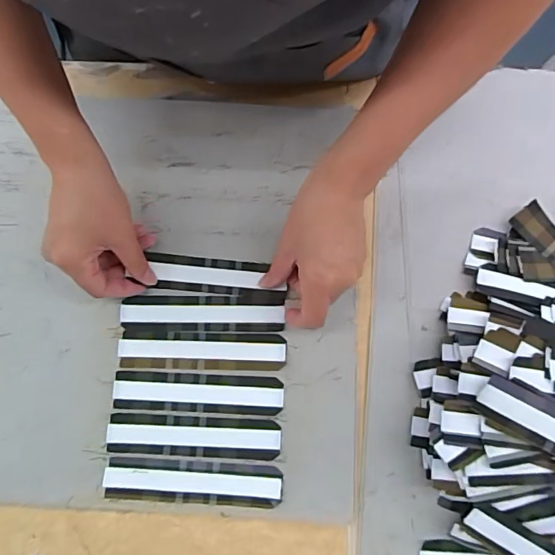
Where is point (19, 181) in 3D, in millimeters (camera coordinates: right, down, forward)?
(-239, -89, 443)

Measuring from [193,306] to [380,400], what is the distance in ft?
0.59

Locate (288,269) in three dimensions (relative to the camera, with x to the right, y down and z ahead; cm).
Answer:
(0.9, -0.7, 40.0)

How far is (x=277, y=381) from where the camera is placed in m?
0.41

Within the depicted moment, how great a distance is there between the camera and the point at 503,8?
28.8cm

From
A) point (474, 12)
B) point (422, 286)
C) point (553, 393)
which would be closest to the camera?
point (474, 12)

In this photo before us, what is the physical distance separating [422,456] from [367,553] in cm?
8.6

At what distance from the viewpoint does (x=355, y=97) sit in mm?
466

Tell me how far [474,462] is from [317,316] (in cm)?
15.6

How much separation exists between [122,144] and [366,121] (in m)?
0.24

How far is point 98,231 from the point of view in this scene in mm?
361

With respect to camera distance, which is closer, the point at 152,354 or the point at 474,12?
the point at 474,12

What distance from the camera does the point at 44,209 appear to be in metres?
0.44

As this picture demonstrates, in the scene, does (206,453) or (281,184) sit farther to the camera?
(281,184)

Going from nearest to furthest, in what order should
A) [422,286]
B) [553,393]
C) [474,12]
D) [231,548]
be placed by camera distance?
[474,12]
[553,393]
[231,548]
[422,286]

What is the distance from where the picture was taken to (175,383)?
16.25 inches

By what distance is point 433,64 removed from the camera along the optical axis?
1.016 feet

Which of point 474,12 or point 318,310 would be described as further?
point 318,310

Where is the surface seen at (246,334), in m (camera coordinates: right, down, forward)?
(-0.027, 0.049, 0.422)

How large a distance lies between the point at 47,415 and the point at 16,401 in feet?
0.10

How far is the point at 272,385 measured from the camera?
41.4 cm

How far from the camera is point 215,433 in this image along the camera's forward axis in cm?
40.4

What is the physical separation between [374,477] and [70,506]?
0.799 feet
